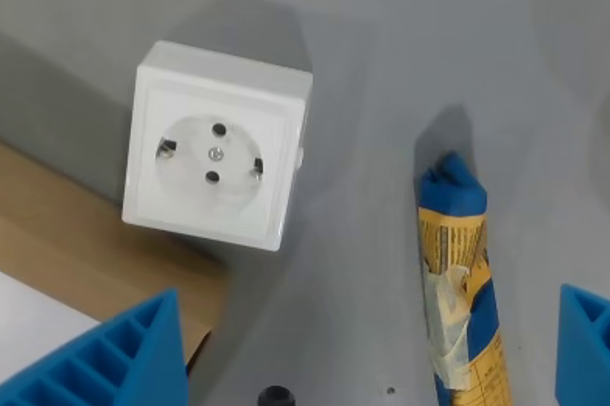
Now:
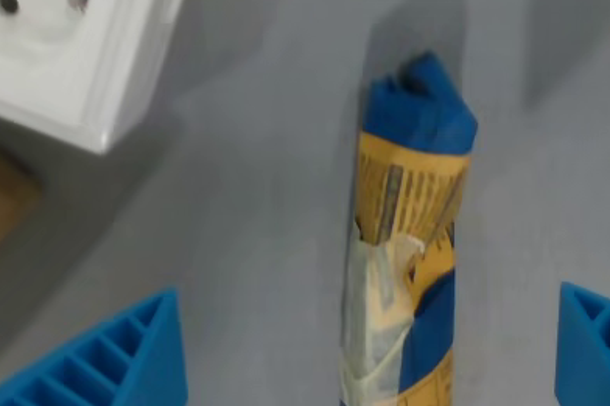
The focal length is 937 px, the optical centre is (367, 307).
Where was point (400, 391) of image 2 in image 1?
[470, 360]
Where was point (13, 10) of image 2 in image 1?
[216, 180]
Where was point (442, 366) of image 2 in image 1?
[494, 340]
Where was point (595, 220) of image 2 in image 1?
[577, 231]
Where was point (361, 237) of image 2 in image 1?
[430, 270]
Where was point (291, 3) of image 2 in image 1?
[365, 138]
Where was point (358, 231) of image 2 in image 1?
[427, 266]
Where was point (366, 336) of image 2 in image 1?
[443, 329]
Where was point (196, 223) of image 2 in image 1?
[326, 276]
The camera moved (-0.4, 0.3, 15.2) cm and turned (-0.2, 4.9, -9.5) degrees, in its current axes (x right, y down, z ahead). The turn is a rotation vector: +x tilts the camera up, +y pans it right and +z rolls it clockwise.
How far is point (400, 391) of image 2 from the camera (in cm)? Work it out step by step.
In image 1: (470, 360)
Lens distortion: small
Without the rotation = (470, 360) rotated by (0.2, -4.9, 9.5) degrees = (380, 366)
Parallax in y = 366 − 391 = -25 px
Pixels from centre = 366 − 307 = 59 px
Depth = (focal length × move down − pixels from centre × move ahead) / parallax = (937 × 0.3 − 59 × 15.2) / (-25) = (281.1 − 896.8) / (-25) = -615.7 / (-25) = 24.6 cm
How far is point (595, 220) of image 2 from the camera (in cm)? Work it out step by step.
In image 1: (577, 231)
Lens distortion: small
Without the rotation = (577, 231) rotated by (0.2, -4.9, 9.5) degrees = (504, 258)
Parallax in x = 504 − 595 = -91 px
Pixels from centre = 504 − 367 = 137 px
Depth = (focal length × move right − pixels from centre × move ahead) / parallax = (937 × (-0.4) − 137 × 15.2) / (-91) = (-374.8 − 2082.4) / (-91) = -2457.2 / (-91) = 27.0 cm
